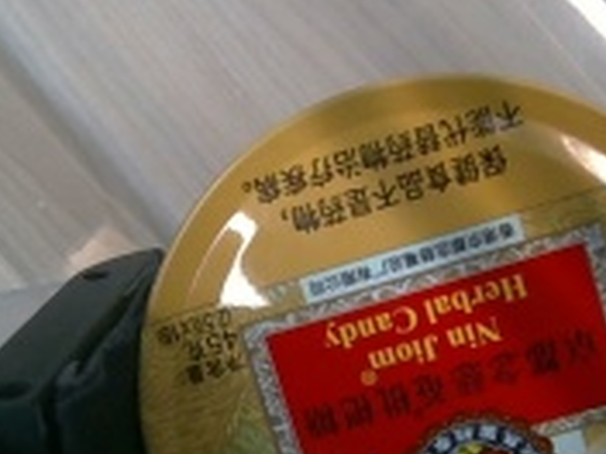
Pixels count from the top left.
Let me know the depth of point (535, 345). 7.3 cm
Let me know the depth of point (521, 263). 7.3 cm
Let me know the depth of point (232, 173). 7.7 cm
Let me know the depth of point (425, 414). 7.4 cm
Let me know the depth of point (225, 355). 7.7 cm
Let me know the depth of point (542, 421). 7.3 cm
